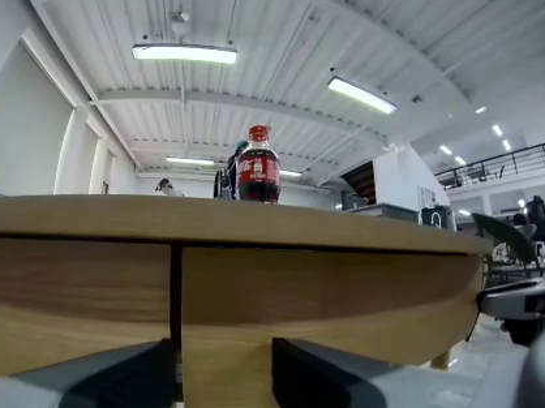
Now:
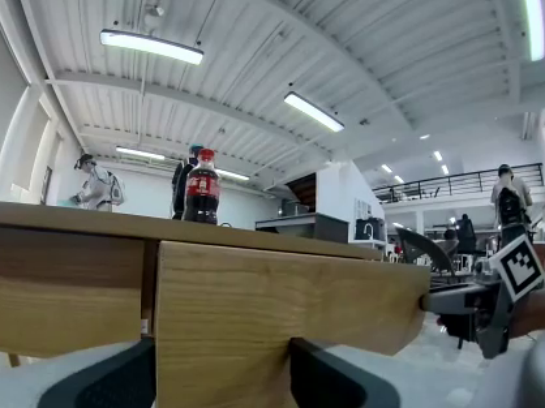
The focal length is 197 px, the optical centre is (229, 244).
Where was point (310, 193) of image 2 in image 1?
[369, 184]
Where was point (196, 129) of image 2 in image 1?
[241, 130]
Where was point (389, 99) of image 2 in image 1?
[438, 71]
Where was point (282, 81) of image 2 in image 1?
[322, 67]
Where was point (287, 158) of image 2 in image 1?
[339, 148]
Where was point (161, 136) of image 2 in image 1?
[207, 141]
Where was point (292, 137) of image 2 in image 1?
[342, 125]
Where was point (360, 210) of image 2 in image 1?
[424, 198]
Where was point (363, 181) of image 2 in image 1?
[423, 166]
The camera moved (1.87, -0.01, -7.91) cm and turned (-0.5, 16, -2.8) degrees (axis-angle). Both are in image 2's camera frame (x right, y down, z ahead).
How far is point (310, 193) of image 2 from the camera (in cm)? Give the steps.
Same point in image 1: (369, 184)
Lens distortion: too large to triangulate
Depth by eye ≈ 570.4 cm
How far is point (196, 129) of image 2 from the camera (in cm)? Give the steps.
Same point in image 1: (241, 130)
Lens distortion: too large to triangulate
Depth by eye ≈ 390.7 cm
